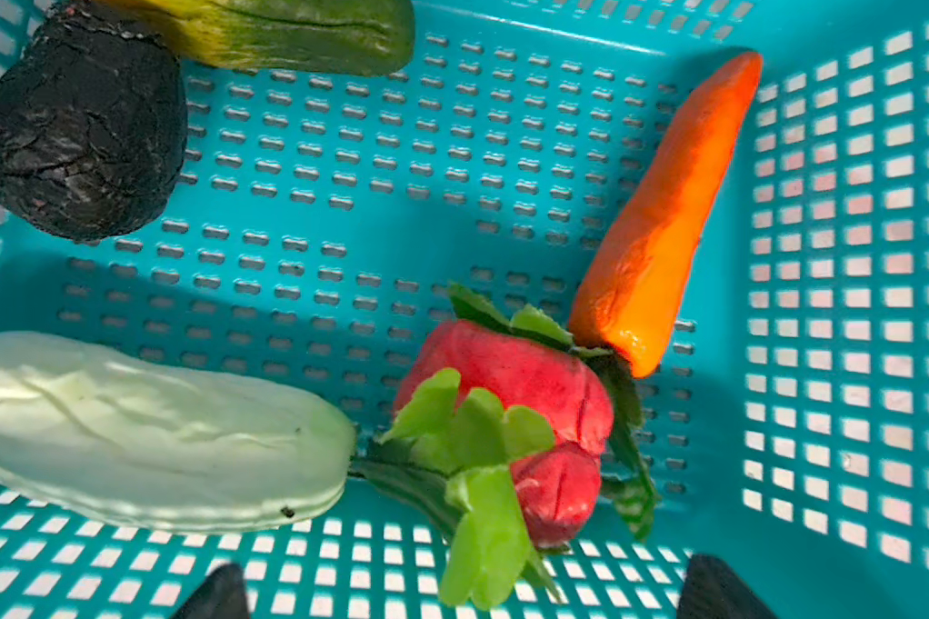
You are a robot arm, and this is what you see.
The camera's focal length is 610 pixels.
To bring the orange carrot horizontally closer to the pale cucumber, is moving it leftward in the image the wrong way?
no
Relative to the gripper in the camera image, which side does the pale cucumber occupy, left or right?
left
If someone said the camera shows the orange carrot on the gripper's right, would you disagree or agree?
agree
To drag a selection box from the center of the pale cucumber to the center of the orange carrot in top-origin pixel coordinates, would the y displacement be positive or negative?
negative
